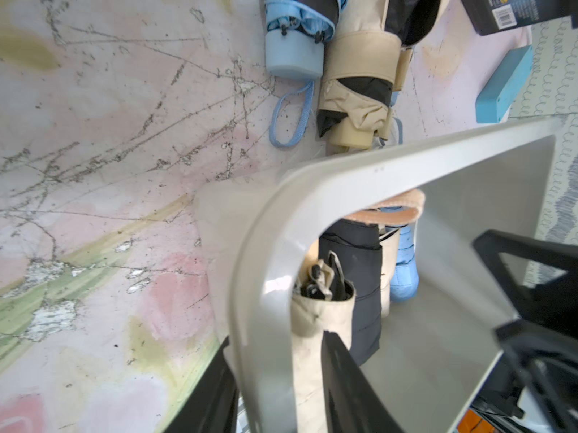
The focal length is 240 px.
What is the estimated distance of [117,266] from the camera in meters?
0.165

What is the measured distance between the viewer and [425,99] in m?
0.341

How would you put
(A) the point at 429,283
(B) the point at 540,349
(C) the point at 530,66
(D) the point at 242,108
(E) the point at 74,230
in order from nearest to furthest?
(B) the point at 540,349 → (E) the point at 74,230 → (D) the point at 242,108 → (A) the point at 429,283 → (C) the point at 530,66

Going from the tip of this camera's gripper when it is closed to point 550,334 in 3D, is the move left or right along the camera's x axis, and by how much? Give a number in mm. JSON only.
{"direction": "right", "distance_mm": 116}

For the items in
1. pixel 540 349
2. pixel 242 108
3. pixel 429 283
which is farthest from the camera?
pixel 429 283

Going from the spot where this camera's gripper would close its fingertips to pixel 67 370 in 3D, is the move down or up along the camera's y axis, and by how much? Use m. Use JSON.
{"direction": "down", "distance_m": 0.049}

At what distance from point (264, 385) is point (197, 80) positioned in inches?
6.98

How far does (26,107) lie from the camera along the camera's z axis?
4.85 inches

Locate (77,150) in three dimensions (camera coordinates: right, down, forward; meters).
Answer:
(-0.125, -0.037, 0.139)

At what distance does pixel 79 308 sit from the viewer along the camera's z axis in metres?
0.158

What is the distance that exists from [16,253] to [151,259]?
69mm

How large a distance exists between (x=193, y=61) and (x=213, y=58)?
15mm

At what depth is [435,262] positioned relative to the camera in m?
0.302

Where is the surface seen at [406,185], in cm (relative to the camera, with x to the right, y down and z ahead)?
(3.9, -1.0, 8.1)

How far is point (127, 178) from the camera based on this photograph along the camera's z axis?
0.514 ft

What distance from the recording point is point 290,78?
20.9cm

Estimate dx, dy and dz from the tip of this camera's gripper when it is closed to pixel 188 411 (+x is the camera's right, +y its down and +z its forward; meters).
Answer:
(-0.023, -0.002, -0.035)

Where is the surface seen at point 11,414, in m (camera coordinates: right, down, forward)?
(-0.173, 0.116, 0.149)

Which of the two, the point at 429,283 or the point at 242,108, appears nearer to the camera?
the point at 242,108

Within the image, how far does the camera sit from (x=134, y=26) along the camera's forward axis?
5.57 inches

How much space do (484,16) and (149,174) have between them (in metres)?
0.478

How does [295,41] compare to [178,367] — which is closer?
[295,41]

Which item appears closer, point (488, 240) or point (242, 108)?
point (488, 240)

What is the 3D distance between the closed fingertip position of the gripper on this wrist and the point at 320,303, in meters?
0.023

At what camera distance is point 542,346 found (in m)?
0.111

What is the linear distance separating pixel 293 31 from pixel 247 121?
0.067 metres

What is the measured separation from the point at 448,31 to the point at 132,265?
0.460 meters
